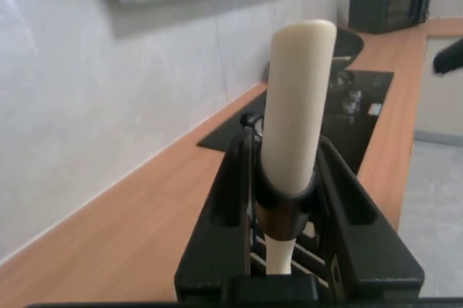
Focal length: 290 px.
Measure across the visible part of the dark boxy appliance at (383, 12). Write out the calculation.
Actual size ≈ 41.9 cm
Edge pixels: (350, 12), (428, 12)
Size in the image = 428 - 350 = 78 px
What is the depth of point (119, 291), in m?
0.391
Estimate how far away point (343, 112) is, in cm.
82.5
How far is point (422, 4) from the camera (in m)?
1.466
